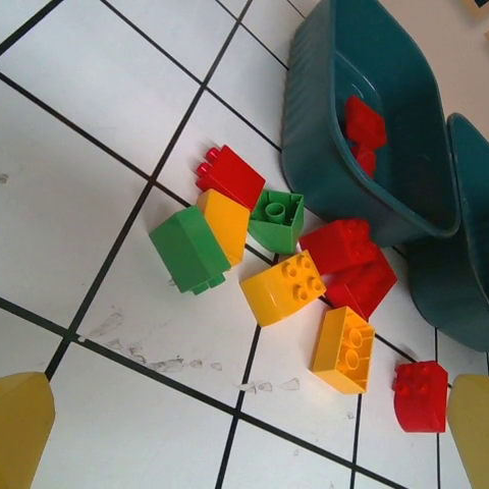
In this image, the tile at <30, 238> sits on the gripper's left.
With respect to the gripper tips, the lateral displacement of the flatter green brick at <193, 257> is 0.03 m left.
The camera sees the tile at <30, 238> at a depth of 0.19 m.
